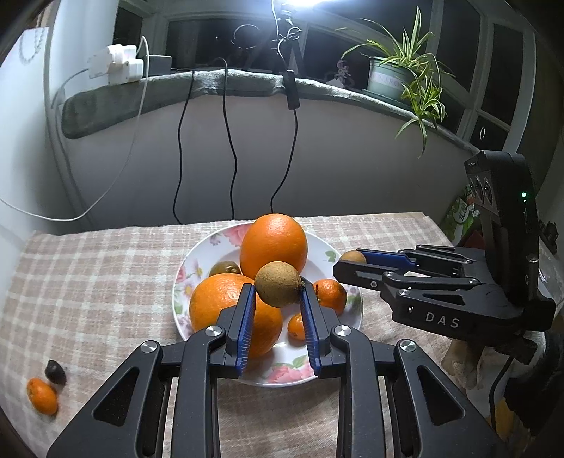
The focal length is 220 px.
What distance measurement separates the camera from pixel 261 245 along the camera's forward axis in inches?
7.40

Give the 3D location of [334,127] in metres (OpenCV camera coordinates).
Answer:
(0.107, -0.205, 0.369)

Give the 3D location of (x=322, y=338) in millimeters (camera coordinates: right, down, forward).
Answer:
(17, 40, 75)

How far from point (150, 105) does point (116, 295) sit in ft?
0.961

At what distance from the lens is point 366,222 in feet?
1.149

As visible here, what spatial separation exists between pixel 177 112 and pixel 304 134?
231 millimetres

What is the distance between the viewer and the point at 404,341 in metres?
0.066

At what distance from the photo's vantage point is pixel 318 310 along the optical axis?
3.67 inches

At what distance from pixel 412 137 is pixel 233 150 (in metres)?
0.416

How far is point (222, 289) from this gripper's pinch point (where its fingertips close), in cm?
3.9

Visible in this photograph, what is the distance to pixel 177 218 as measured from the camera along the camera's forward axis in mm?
428

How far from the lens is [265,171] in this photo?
405 millimetres

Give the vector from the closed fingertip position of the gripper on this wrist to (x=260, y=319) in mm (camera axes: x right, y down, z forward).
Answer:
(-11, 21, 5)

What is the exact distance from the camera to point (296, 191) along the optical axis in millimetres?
452

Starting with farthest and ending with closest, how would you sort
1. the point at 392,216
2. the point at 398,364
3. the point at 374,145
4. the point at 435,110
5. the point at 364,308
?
the point at 374,145
the point at 392,216
the point at 435,110
the point at 364,308
the point at 398,364

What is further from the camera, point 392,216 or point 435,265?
point 392,216

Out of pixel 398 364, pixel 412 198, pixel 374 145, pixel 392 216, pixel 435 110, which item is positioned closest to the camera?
pixel 398 364

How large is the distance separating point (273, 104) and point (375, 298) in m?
0.334

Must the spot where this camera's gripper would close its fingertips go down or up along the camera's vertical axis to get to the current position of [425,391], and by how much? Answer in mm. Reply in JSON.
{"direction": "down", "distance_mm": 19}

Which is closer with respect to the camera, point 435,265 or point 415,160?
point 435,265

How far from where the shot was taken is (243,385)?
150 mm

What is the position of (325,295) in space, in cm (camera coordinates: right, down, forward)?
(4.1, 5.2, 17.7)

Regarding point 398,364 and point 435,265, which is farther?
point 435,265

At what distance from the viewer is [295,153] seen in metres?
0.393

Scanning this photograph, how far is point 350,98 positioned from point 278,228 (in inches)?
12.30

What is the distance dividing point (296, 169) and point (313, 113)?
4.62 inches

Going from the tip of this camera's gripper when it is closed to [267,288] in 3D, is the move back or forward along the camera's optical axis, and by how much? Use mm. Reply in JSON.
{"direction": "back", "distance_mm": 22}
